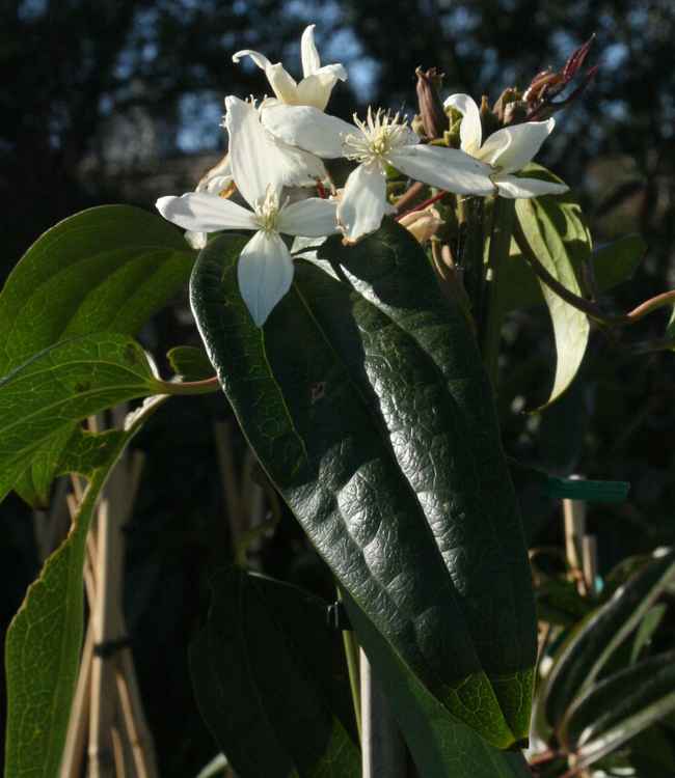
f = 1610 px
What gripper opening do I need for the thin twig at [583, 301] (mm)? About 3 mm
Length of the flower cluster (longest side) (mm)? About 88 mm
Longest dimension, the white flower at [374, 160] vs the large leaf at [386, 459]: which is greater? The large leaf
